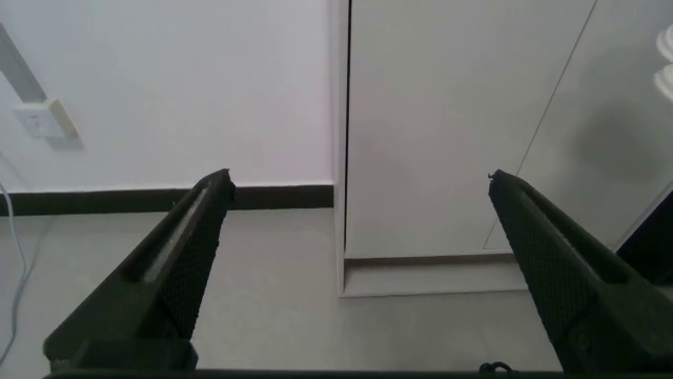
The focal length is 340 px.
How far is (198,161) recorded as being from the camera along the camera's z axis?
2.176 ft

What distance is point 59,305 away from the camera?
1.931 ft

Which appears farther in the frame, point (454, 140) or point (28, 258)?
point (28, 258)

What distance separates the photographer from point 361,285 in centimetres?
59.9

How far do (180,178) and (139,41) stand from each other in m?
0.259

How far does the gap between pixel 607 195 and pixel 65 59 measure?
81.9cm

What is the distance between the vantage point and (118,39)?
519 millimetres

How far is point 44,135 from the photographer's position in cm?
59.0

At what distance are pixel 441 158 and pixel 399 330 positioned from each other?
1.029 ft

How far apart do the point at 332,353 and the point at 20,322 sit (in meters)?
0.523

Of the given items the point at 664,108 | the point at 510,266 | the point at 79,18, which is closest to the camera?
the point at 664,108

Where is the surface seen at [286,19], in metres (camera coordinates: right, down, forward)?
(-0.070, -0.261, 0.511)

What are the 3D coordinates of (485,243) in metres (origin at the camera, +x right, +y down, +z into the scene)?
(0.228, 0.074, 0.512)

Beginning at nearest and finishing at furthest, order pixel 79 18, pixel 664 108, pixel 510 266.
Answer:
1. pixel 664 108
2. pixel 79 18
3. pixel 510 266

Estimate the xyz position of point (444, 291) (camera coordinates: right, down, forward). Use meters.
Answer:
(0.195, 0.171, 0.602)

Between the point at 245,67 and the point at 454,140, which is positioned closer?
the point at 454,140

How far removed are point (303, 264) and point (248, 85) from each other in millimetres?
333

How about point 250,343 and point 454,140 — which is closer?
point 454,140

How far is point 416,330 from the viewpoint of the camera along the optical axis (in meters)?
0.565

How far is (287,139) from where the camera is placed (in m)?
0.641

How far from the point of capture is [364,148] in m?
0.382

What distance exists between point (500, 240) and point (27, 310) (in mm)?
787

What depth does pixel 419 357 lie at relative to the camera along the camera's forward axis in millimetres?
534
